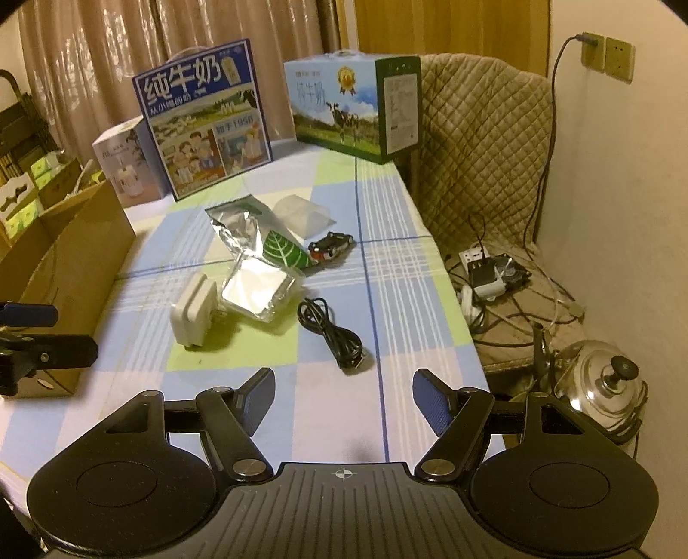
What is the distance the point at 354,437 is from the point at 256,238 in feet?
0.850

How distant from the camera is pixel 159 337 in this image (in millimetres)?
335

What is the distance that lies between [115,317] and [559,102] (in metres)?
1.037

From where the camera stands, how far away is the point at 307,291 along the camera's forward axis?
35.9 centimetres

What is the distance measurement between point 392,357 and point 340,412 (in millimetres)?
70

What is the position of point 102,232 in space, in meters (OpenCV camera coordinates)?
(-0.380, -0.101, 0.396)

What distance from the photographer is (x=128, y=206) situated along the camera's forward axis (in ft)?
1.968

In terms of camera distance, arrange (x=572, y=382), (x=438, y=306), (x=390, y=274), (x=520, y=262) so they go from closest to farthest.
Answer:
(x=438, y=306) → (x=390, y=274) → (x=572, y=382) → (x=520, y=262)

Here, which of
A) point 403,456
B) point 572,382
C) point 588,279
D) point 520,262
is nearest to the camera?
point 403,456

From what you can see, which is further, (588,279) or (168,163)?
(588,279)

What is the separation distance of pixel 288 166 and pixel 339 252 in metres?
0.324

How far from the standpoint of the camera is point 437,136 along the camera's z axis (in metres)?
0.660

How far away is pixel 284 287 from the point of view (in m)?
0.321

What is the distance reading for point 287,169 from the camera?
1.959 feet

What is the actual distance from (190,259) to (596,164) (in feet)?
2.757

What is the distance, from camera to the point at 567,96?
53.4 cm

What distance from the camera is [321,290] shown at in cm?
35.8

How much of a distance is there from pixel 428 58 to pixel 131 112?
1.576 meters

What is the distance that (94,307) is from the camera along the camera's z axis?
36.2 cm

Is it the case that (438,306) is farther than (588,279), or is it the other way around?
(588,279)

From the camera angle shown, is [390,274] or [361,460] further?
[390,274]

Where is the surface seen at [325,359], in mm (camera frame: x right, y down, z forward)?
(-17, 58, 296)

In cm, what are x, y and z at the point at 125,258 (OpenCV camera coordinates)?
(-37.8, -6.7, 46.4)
